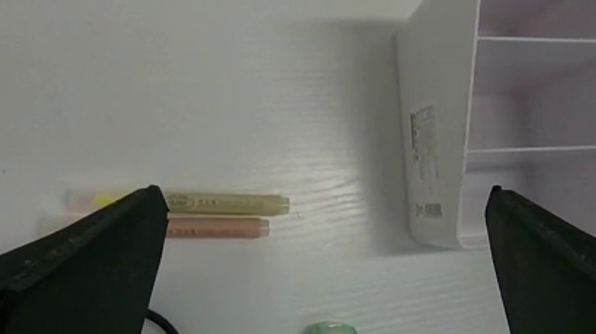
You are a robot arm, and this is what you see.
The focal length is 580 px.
Question: Pushing the white six-compartment organizer tray @ (590, 71) rightward: does that bring it nearer the image centre? Return JSON.
Answer: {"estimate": "no"}

Question: If the camera pans left, does the white six-compartment organizer tray @ (590, 71) leave the frame later or earlier than whatever is at the centre right now? Return JSON.
Answer: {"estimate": "earlier"}

